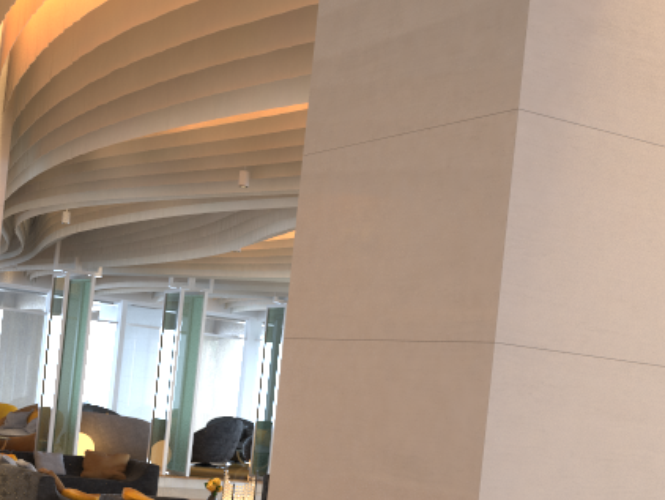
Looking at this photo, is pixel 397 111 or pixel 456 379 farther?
pixel 397 111

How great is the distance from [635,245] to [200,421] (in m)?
28.8

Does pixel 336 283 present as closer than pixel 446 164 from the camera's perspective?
No

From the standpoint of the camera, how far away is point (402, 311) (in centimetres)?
412

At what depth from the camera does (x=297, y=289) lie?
475cm

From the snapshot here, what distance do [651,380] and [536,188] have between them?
0.67 metres

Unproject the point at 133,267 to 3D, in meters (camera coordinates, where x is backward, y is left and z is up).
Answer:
(-23.43, 3.25, -0.31)

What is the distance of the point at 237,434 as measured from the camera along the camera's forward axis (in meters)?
28.1

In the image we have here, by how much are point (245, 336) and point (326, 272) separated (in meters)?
28.4

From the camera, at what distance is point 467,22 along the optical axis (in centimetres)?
404

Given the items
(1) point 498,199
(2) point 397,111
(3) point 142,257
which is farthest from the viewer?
(3) point 142,257

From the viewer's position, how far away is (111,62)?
32.2 feet

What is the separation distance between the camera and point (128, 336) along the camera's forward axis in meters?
31.5

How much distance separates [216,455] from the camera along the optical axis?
91.0 feet

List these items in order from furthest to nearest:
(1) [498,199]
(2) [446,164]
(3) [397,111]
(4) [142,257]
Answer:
1. (4) [142,257]
2. (3) [397,111]
3. (2) [446,164]
4. (1) [498,199]

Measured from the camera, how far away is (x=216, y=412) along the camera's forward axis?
106 ft

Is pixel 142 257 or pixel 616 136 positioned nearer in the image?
pixel 616 136

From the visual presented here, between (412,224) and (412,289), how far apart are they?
0.20 m

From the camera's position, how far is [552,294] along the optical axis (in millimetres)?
3781

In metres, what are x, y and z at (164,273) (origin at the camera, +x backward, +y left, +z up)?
(-22.98, 2.69, -0.40)

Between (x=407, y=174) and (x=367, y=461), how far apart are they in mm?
866

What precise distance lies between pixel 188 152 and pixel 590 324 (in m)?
9.39

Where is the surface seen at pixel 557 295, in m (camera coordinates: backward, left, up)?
(-3.79, -0.61, -0.12)
